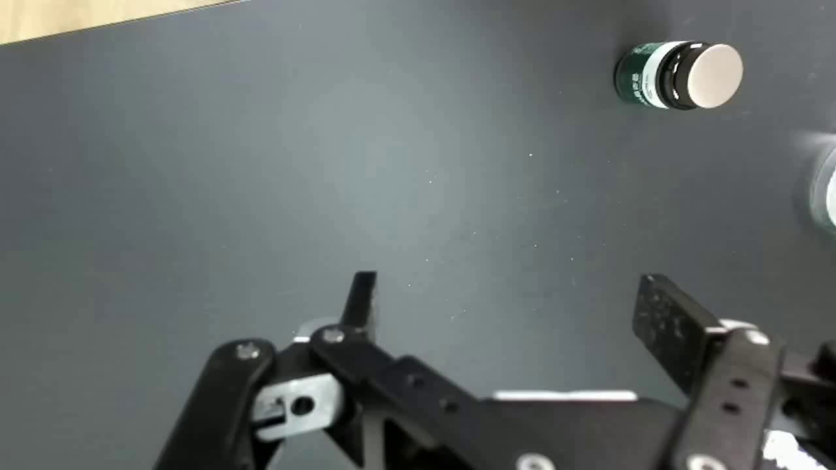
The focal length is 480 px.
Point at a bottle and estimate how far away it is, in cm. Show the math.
Location: (677, 74)
Edge pixels: (615, 75), (742, 75)
Apparent size = 742 - 615 = 127 px
Real size ~ 12.2 cm
Distance = focal length * real size / apparent size = 480 * 12.2 / 127 = 46.1 cm
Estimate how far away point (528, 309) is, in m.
0.633
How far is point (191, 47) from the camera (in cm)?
45.8
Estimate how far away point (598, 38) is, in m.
0.526
